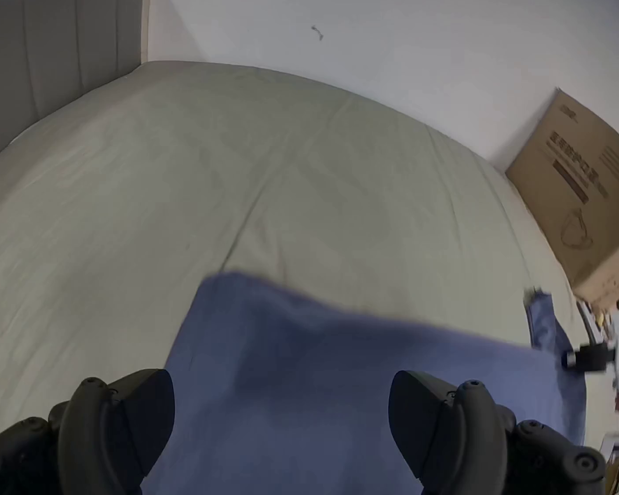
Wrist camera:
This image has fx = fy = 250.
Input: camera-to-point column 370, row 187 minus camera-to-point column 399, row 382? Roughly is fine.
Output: It's 0.25 metres farther away.
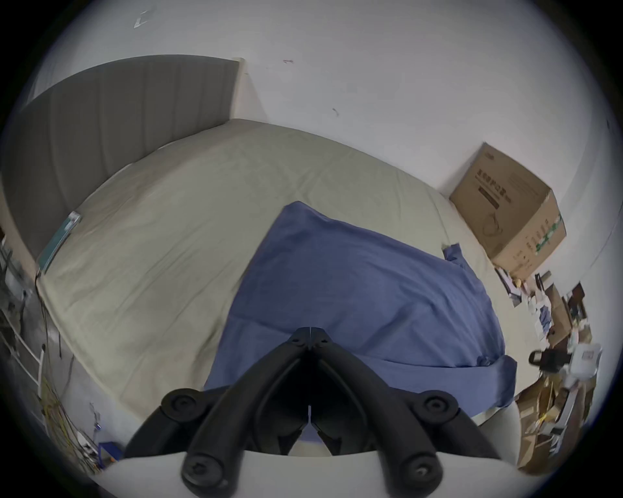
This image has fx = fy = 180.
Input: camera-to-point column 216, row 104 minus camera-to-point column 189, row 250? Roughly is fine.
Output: It's 0.38 metres farther away.
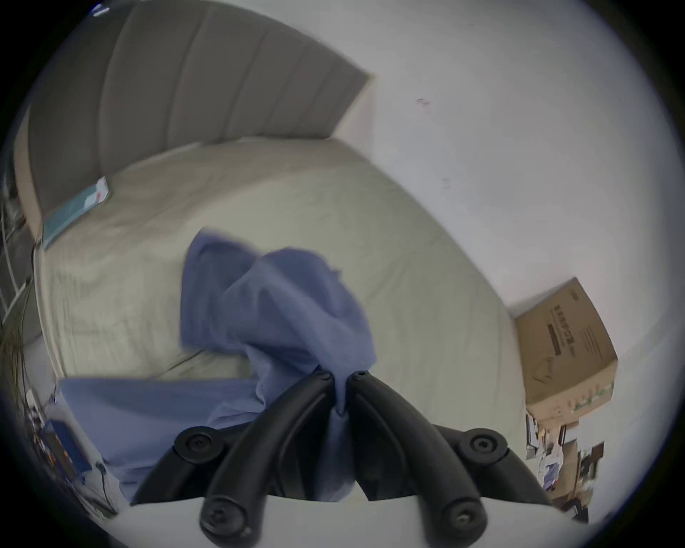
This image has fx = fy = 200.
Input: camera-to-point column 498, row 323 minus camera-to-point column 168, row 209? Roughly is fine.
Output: It's 0.48 metres farther away.
